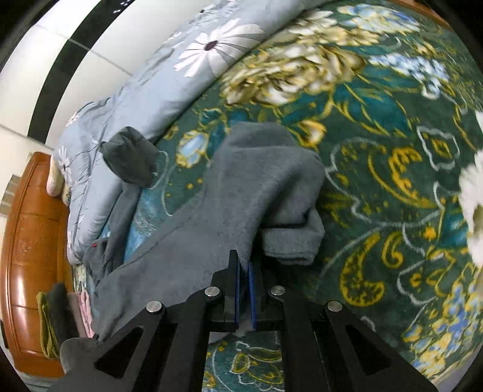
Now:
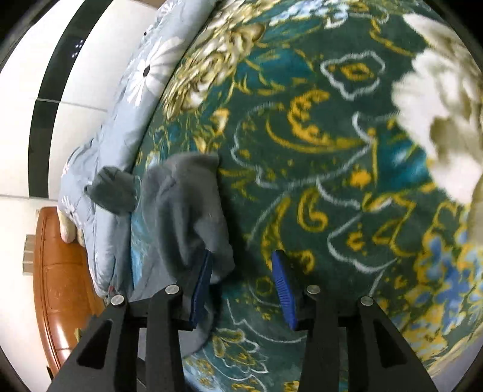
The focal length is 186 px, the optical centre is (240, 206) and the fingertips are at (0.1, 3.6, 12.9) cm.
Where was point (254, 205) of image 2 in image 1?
[344, 232]
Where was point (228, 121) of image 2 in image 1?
[324, 138]
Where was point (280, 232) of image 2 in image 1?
[363, 263]
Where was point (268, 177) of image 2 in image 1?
[364, 210]
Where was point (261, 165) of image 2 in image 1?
[359, 197]
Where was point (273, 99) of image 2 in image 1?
[376, 138]
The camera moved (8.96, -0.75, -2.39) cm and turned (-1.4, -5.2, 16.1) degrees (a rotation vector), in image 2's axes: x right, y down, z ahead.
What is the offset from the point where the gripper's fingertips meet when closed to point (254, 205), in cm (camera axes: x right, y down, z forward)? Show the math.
In image 1: (344, 232)
Lens distortion: too large to triangulate
Depth ~ 15.3 cm
Right of the camera = (x - centre x) * depth / focal length = (254 - 240) * 15.3 / 186 = 1.2 cm
Down from the camera = (y - centre y) * depth / focal length = (205 - 206) * 15.3 / 186 = -0.1 cm
Offset = (right, down, depth) - fingertips = (1.2, -0.1, 15.3) - (0.1, 3.6, 12.9) = (1.1, -3.7, 2.4) cm
Between the fingers? no
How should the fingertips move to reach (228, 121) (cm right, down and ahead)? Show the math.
In image 1: (324, 138)
Lens distortion: too large to triangulate
Depth ~ 18.2 cm
Right of the camera ~ -1.3 cm
Down from the camera ~ -9.0 cm
Offset = (right, down, depth) - fingertips = (-1.3, -9.0, 18.2) - (0.1, 3.6, 12.9) = (-1.4, -12.6, 5.3) cm
Between the fingers? no
